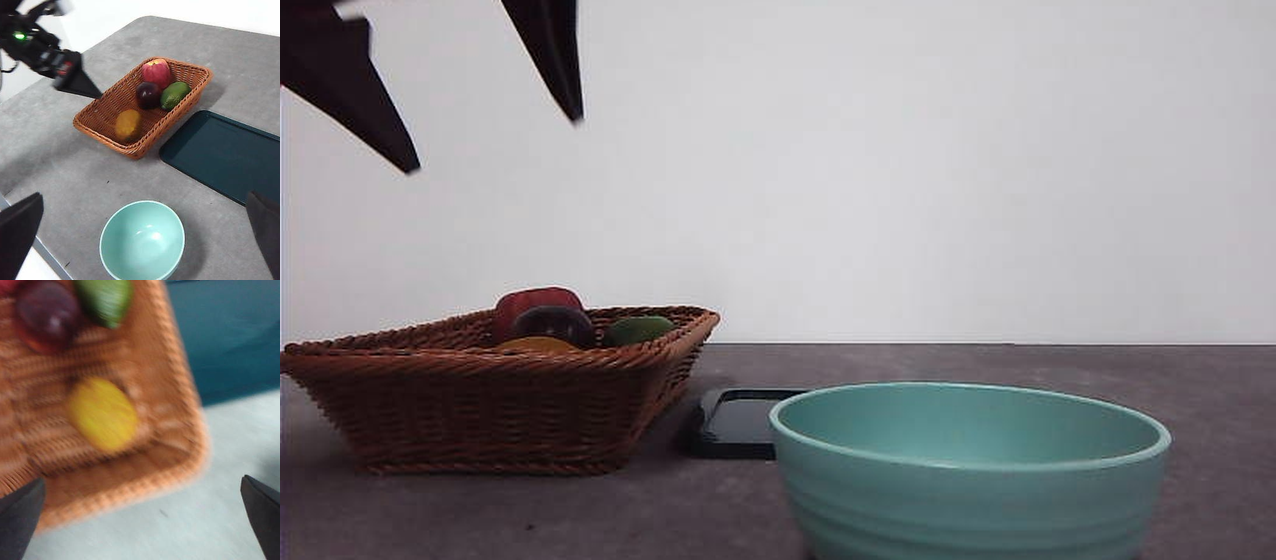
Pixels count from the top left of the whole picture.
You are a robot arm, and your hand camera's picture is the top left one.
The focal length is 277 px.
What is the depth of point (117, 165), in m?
0.561
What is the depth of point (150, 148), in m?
0.575
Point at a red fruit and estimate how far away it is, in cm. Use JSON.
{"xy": [156, 71], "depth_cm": 64.3}
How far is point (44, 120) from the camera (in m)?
0.718
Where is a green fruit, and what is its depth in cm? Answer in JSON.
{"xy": [175, 95], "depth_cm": 59.2}
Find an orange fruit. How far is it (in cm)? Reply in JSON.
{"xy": [127, 125], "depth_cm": 55.2}
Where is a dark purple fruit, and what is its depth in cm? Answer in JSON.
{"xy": [148, 95], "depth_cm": 61.0}
